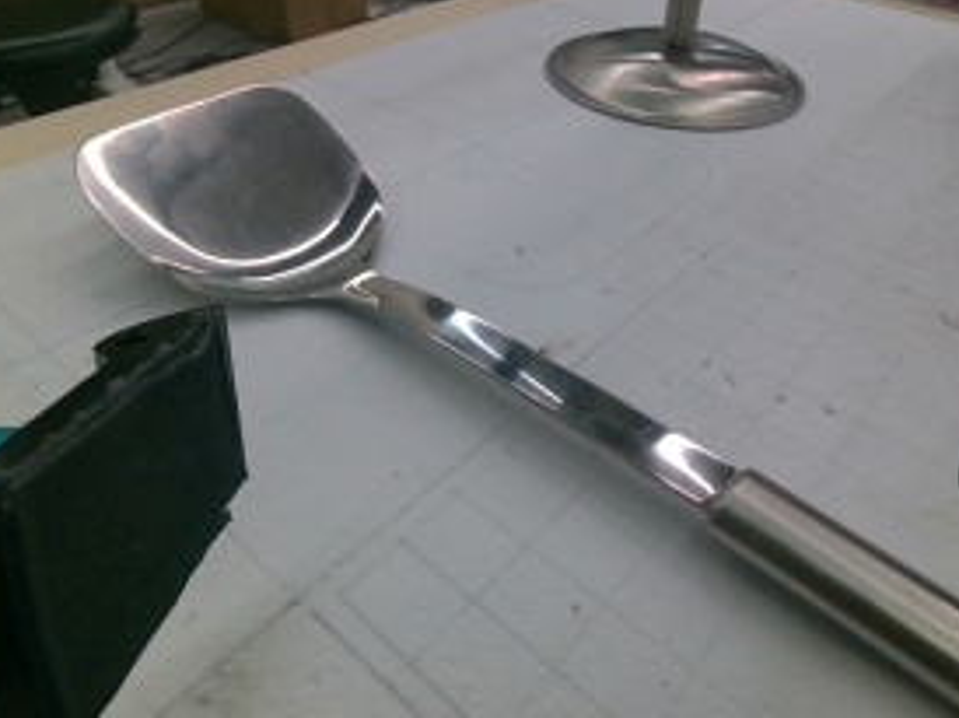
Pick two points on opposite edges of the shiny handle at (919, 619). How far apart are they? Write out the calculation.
True size: about 1.8 cm
Opposite edges: (895, 659), (938, 590)
Size in the image = sqrt((938 - 895)^2 + (659 - 590)^2) = 81 px
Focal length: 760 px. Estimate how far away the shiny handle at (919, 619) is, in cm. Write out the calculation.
Depth = focal length * true size / size in the image = 760 * 1.8 / 81 = 16.9 cm
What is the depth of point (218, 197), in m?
0.270
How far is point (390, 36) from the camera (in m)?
0.497
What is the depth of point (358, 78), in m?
0.423
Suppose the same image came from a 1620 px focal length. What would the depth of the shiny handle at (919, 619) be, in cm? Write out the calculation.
Depth = focal length * true size / size in the image = 1620 * 1.8 / 81 = 36.0 cm
